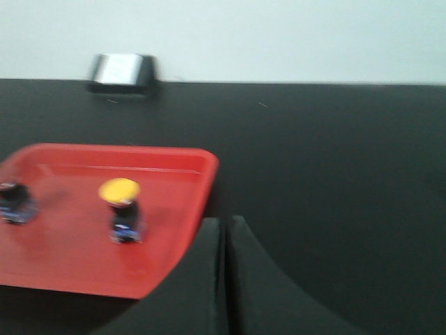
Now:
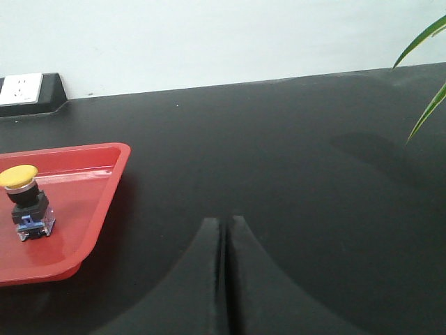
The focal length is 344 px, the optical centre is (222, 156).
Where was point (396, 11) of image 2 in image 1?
out of view
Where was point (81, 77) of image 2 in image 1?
[174, 61]
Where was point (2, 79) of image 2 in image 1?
[104, 56]
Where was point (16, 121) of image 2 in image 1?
[112, 101]
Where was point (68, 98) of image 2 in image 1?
[158, 80]
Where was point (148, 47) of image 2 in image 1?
[242, 38]
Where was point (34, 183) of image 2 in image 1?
[133, 201]
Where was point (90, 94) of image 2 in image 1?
[179, 77]
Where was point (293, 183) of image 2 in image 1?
[381, 231]
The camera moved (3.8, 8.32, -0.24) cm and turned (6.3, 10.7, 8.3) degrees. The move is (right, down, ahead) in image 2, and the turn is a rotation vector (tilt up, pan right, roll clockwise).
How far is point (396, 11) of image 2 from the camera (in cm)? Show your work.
Match in image 1: out of view, so can't triangulate
Depth ≈ 81.8 cm
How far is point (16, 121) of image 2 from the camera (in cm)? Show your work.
Match in image 1: (112, 101)
Lens distortion: small
With the camera's turn undone = (112, 101) rotated by (-6.3, -10.7, -8.3) degrees = (33, 159)
Parallax in y = 159 − 121 = 38 px
Pixels from centre = 159 − 156 = 3 px
Depth = (focal length × move down − pixels from centre × move ahead) / parallax = (344 × 8.32 − 3 × (-0.24)) / 38 = (2862.08 − (-0.72)) / 38 = 2862.8 / 38 = 75.3 cm
